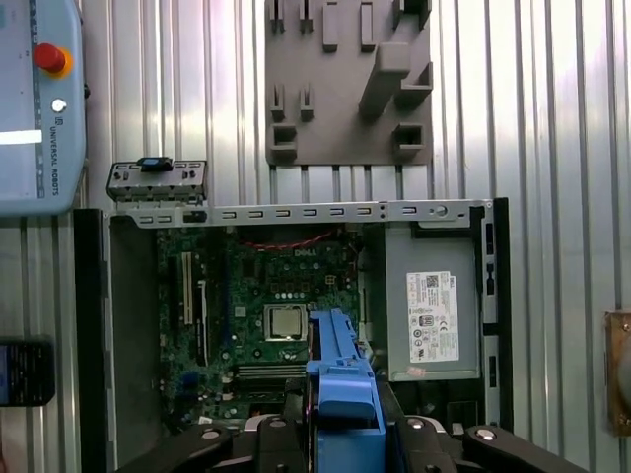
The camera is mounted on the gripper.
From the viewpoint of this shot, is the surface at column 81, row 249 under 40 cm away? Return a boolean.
true
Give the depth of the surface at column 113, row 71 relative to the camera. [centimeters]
49.0 cm
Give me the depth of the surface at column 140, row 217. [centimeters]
31.6 cm
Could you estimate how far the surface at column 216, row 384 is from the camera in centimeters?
46.7 cm
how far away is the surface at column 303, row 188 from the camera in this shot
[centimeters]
49.2 cm
